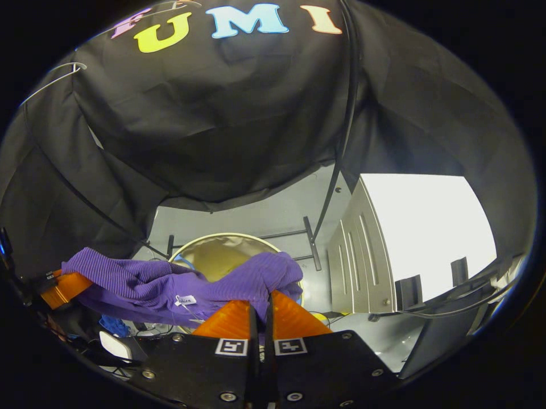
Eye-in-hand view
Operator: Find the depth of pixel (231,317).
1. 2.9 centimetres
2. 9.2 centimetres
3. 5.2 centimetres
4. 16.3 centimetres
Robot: 2
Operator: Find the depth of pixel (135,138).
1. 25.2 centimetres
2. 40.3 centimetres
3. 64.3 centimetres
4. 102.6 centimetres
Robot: 3
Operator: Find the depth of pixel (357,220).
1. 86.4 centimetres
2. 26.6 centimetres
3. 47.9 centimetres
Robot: 3
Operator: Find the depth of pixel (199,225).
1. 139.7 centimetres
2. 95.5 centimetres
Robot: 2
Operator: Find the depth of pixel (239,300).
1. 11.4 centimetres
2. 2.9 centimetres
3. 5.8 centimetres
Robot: 1
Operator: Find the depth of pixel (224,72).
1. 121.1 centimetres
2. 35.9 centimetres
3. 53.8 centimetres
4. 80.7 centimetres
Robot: 3
